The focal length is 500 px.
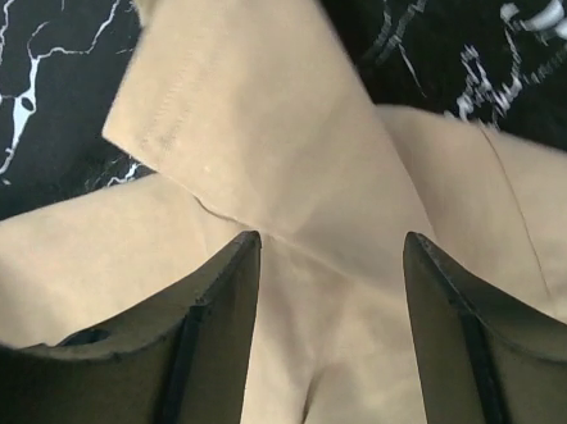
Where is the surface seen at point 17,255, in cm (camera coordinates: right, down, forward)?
(-11.9, 1.9, 24.0)

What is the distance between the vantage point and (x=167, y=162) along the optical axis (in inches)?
6.73

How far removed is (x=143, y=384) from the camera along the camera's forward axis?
6.5 centimetres

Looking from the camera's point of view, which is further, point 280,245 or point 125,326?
point 280,245

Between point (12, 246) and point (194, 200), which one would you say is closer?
point (194, 200)

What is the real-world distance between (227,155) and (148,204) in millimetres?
65

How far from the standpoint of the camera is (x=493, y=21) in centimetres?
17.5

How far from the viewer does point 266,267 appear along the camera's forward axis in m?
0.194

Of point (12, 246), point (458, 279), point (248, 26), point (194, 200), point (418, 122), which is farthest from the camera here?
point (12, 246)

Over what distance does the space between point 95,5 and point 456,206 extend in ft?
0.560

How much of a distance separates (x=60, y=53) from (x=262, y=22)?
4.48 inches

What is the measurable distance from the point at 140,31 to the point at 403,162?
0.123 metres

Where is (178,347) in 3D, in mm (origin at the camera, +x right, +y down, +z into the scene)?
(-16, 20, 79)

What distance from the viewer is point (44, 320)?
242mm

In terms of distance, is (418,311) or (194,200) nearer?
(418,311)

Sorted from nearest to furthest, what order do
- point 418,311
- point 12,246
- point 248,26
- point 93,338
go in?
point 93,338, point 418,311, point 248,26, point 12,246

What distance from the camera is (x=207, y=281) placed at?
0.358ft

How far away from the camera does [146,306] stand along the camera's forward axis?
96 mm

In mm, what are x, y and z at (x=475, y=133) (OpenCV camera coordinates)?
(70, -28, 175)

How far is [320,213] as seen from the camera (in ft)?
0.568

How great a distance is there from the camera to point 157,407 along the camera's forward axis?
7.0cm

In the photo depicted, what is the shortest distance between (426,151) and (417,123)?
0.011 m

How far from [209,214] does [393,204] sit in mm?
76
